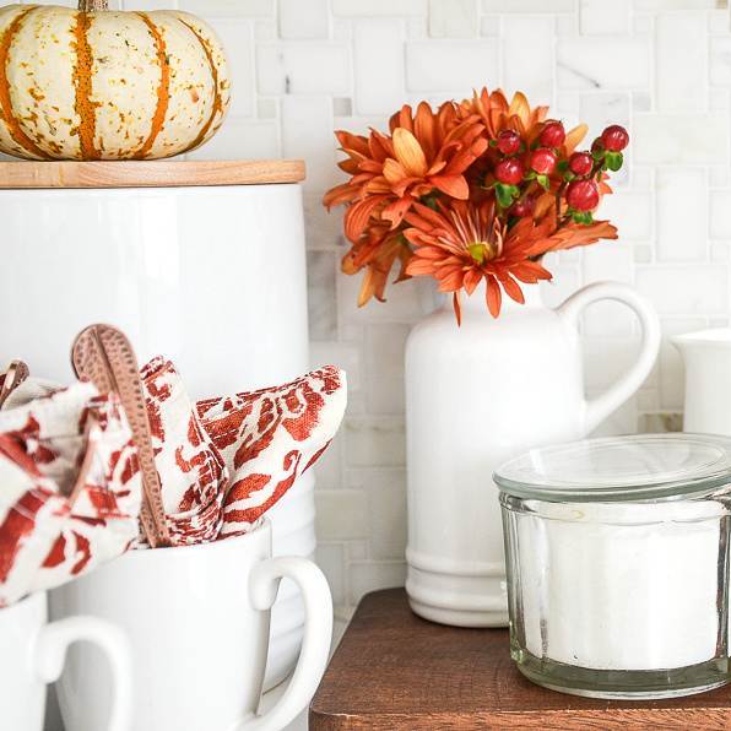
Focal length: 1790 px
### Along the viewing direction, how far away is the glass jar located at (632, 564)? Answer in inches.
I'd estimate 29.0 inches.

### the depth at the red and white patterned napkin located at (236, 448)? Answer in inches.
About 28.8 inches from the camera.

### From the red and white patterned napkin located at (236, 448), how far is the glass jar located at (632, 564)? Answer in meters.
About 0.170 meters apart.

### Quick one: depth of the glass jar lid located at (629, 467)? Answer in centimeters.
About 77.4 centimeters.

